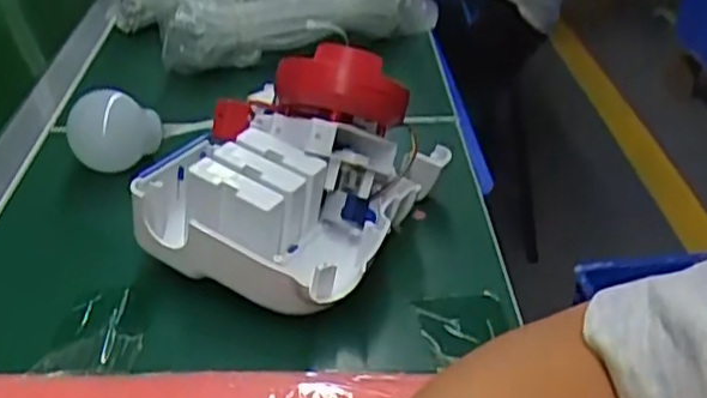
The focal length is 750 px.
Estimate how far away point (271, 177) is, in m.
0.41
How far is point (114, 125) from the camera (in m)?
0.55
